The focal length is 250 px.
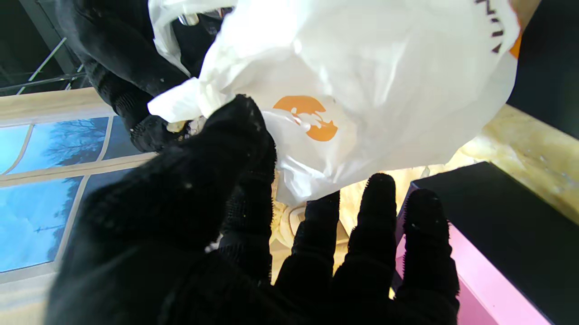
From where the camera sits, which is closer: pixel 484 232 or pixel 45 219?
pixel 484 232

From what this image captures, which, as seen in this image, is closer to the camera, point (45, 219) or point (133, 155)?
point (45, 219)

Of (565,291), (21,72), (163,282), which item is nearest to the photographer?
(163,282)

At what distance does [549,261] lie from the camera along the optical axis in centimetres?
13.5

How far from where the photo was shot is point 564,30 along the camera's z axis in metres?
0.125

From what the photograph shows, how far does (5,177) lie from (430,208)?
38.04 inches

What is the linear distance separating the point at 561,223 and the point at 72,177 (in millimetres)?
867

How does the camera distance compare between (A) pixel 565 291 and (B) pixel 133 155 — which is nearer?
(A) pixel 565 291

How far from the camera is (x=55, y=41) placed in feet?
10.809

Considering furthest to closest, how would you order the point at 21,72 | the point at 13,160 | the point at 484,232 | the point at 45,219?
the point at 21,72 > the point at 13,160 > the point at 45,219 > the point at 484,232

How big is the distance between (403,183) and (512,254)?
0.594ft

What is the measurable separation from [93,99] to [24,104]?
0.801 feet

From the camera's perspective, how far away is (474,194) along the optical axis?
176mm

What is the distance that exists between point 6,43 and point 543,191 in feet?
15.309

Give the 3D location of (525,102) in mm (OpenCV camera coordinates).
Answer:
(145, -39, 148)

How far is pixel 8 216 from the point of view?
0.531m

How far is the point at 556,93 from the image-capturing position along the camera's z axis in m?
0.134

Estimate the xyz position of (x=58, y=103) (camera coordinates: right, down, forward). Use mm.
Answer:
(-840, -233, 893)

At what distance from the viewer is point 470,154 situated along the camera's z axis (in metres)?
0.219

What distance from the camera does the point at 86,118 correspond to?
2.872 ft

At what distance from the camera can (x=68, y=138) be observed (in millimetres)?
773

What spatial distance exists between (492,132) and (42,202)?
81.8 cm

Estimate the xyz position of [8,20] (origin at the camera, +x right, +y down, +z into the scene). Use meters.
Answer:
(-3.322, -1.739, 2.852)
